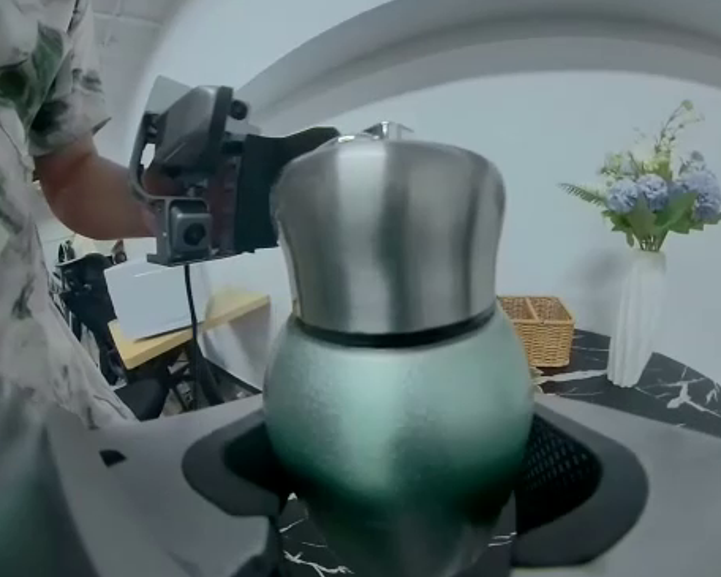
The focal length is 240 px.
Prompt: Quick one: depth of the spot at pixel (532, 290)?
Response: Close to 19.2 inches.

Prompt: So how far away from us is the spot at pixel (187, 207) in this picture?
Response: About 6.2 inches from the camera.

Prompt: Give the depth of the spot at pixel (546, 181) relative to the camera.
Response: Maybe 16.0 inches.

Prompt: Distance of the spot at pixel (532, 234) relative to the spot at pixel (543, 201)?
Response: It's about 3.2 inches.

